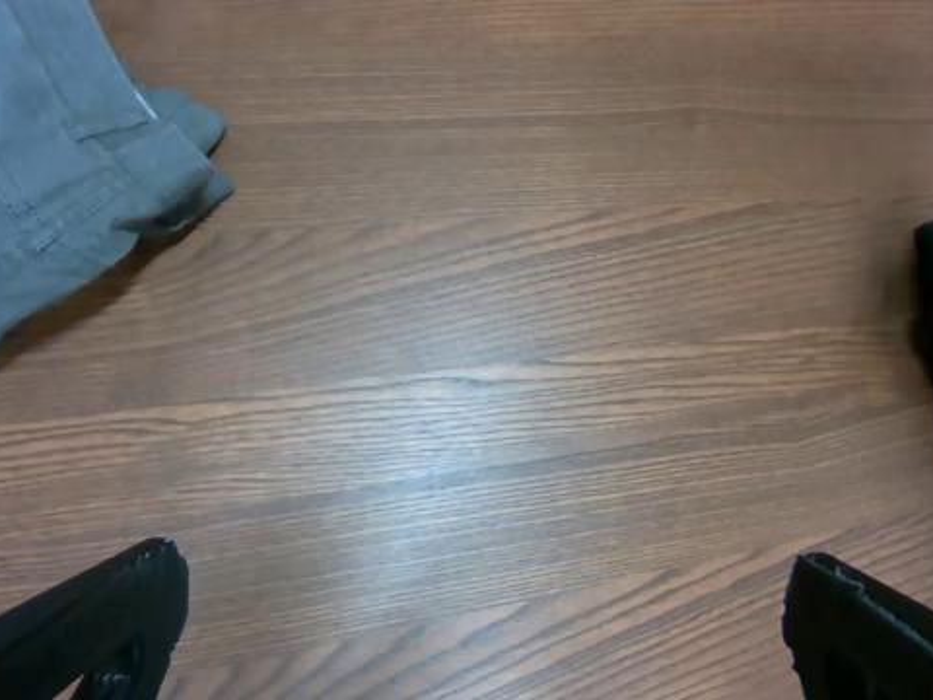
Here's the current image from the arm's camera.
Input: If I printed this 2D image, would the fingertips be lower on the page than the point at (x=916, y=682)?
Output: No
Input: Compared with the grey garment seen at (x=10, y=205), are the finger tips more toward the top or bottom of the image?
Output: Bottom
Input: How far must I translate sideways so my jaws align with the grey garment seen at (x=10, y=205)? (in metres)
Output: 0.258 metres to the left
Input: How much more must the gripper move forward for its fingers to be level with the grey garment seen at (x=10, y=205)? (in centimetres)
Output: Approximately 26.5 centimetres
